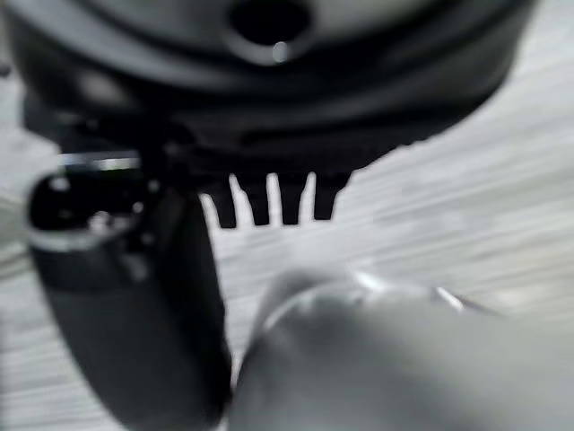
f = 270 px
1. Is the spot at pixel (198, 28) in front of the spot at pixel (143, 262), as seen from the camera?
Yes
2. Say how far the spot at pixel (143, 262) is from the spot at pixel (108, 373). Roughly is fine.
I get 0.04 m.
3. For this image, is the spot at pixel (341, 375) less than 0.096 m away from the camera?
No
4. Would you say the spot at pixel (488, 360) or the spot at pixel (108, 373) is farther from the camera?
The spot at pixel (488, 360).
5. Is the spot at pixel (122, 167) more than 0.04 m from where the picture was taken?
Yes
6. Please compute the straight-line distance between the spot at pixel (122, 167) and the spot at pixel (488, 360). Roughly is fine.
It's about 0.18 m.
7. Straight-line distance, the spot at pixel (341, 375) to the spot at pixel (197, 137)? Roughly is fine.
The distance is about 0.11 m.
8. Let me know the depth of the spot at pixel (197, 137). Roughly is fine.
I'd say 0.06 m.
